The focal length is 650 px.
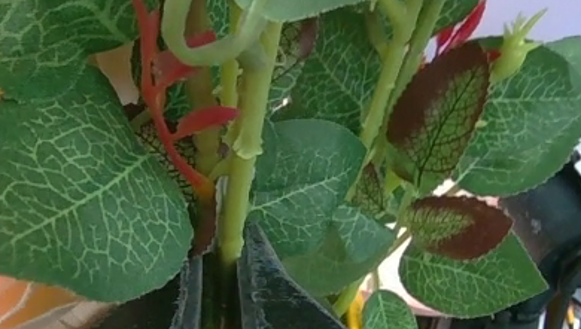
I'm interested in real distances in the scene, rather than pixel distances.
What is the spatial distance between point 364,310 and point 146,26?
12.7 centimetres

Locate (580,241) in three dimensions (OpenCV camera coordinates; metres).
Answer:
(0.215, 0.058, 0.504)

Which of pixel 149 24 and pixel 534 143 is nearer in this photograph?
pixel 149 24

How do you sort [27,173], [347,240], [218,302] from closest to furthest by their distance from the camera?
[27,173] < [218,302] < [347,240]

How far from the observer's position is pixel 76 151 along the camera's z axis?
0.093 metres

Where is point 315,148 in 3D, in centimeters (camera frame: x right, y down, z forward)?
(0.5, -0.4, 14.8)

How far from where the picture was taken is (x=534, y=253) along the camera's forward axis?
0.520 meters

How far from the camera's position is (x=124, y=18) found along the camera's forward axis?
0.098 m

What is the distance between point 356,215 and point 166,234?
0.233ft

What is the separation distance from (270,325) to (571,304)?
627 mm

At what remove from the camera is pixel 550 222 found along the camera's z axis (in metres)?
0.508

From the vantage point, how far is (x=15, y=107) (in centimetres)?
8.9

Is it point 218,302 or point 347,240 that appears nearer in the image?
point 218,302

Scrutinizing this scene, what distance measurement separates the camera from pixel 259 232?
5.21 inches

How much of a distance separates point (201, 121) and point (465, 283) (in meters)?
0.098

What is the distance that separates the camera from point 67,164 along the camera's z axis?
0.092 metres

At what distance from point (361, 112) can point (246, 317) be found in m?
0.077

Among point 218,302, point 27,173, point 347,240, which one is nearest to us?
point 27,173

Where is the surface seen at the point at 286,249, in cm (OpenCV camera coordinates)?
(-0.1, 1.9, 14.8)

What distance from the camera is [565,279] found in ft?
1.678

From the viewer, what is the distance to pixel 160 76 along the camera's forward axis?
0.340 feet

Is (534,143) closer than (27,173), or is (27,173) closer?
(27,173)

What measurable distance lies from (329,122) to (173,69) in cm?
5.4
